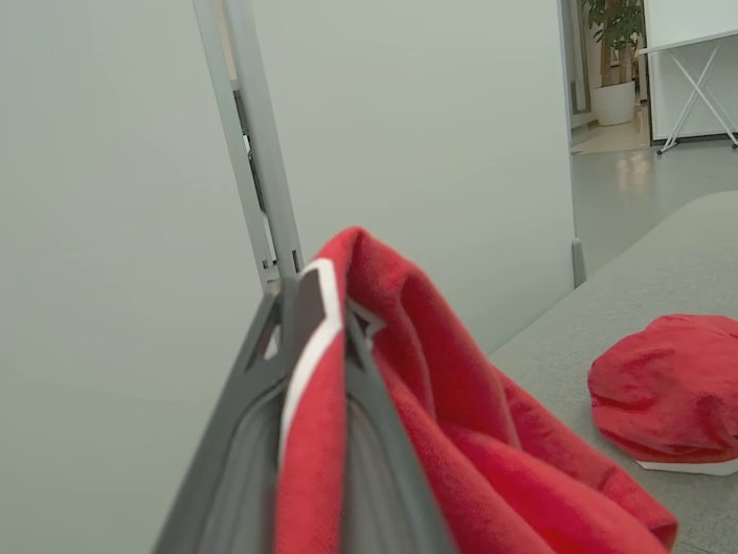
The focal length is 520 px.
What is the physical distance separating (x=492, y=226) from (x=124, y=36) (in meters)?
0.78

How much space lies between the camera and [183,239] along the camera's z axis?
23.47 inches

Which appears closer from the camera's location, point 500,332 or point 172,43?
point 172,43

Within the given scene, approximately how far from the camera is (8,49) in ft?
1.43

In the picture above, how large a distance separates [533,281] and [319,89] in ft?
2.36

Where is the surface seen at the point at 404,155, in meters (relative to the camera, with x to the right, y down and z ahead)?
(0.058, -0.200, 0.866)

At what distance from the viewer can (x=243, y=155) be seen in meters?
0.65

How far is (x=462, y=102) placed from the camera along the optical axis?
965 millimetres

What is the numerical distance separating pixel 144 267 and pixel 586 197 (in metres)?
2.69

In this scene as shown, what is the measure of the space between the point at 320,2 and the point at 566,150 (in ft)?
2.61

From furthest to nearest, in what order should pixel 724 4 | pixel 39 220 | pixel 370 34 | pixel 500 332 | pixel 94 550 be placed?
pixel 724 4 → pixel 500 332 → pixel 370 34 → pixel 94 550 → pixel 39 220

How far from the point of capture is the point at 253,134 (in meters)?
0.66

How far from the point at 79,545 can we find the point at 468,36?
989mm

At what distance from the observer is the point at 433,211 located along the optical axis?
3.071ft

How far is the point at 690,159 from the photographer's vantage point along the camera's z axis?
312.3 centimetres

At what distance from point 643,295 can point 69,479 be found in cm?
72.4

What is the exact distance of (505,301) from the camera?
1.14 m

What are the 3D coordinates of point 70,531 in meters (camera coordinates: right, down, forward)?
(-0.324, 0.281, 0.520)

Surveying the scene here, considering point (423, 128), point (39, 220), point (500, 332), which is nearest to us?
point (39, 220)

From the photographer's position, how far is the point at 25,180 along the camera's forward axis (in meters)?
0.46

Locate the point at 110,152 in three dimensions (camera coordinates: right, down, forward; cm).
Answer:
(-27.8, -13.5, 52.1)

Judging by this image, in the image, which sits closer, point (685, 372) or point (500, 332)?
point (685, 372)

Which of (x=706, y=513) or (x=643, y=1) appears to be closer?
(x=706, y=513)
